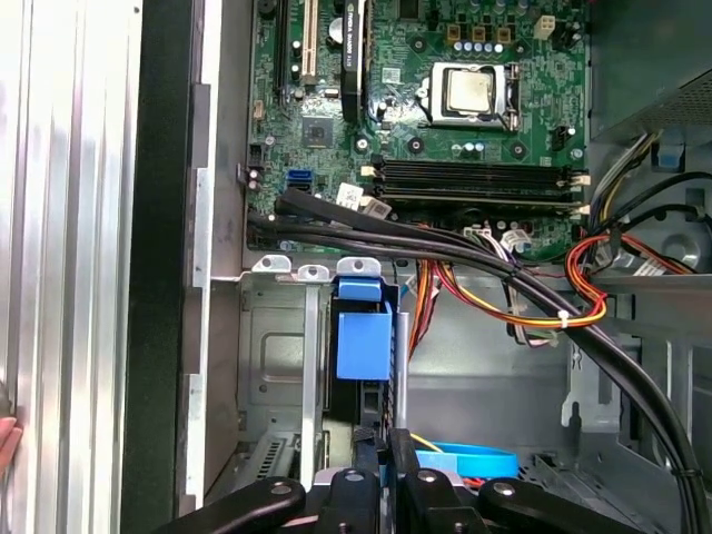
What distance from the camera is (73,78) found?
13.05 inches

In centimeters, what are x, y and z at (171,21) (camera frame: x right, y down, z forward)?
(-6.7, -9.1, 15.8)

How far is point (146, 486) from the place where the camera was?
0.503 feet

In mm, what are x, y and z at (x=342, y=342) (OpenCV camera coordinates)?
(-6, 27, 172)

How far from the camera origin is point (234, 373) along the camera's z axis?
1.005 feet

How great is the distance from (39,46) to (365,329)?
0.350 meters

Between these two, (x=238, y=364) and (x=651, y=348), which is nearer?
(x=651, y=348)

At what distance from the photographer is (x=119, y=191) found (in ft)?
1.086

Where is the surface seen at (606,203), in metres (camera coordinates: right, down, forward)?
(0.180, -0.050, 0.314)

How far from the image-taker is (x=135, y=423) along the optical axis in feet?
0.504

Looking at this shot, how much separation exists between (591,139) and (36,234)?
0.425m

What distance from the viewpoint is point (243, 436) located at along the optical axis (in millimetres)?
319

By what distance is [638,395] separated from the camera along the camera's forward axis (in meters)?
0.216

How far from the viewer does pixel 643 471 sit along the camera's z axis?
0.253m

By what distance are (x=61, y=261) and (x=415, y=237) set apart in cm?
26.7

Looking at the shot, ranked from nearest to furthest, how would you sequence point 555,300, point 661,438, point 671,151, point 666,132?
point 661,438 < point 555,300 < point 666,132 < point 671,151

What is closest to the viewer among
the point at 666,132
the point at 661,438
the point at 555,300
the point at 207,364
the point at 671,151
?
the point at 207,364

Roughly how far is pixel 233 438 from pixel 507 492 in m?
0.228

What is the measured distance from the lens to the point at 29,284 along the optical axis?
0.326 m

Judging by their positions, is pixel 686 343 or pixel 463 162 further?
pixel 463 162

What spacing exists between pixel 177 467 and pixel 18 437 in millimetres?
252

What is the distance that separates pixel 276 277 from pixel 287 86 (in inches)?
7.58

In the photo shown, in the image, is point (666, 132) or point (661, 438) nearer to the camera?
point (661, 438)
